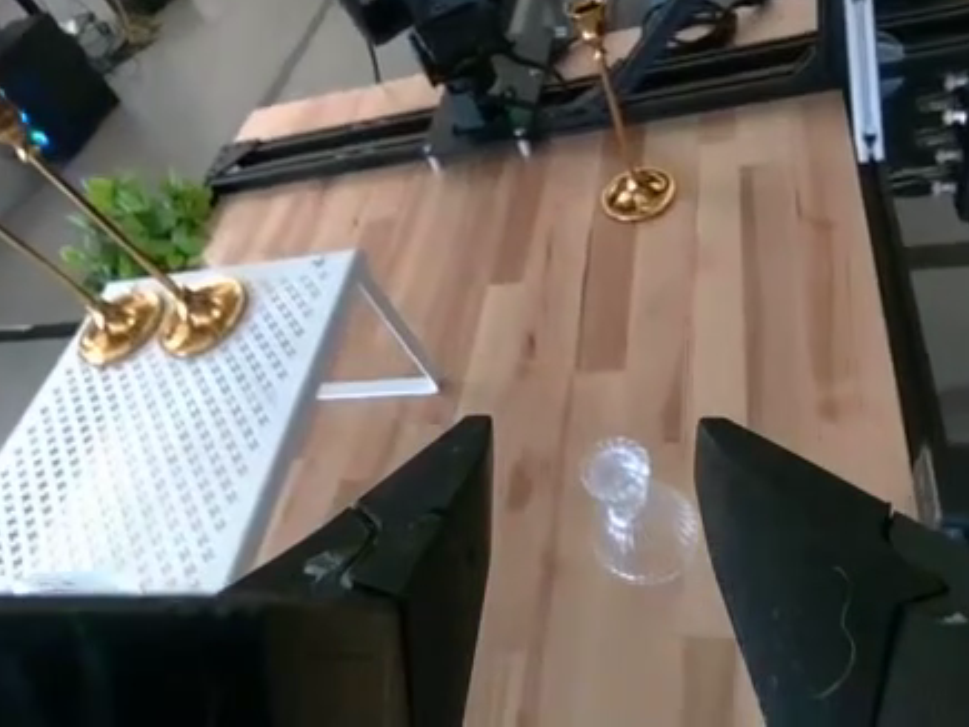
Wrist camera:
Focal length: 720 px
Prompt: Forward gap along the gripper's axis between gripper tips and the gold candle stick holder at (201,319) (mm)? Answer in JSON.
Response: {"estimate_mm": 361}

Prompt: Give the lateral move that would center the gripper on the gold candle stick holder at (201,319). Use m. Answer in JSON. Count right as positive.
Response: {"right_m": -0.230}

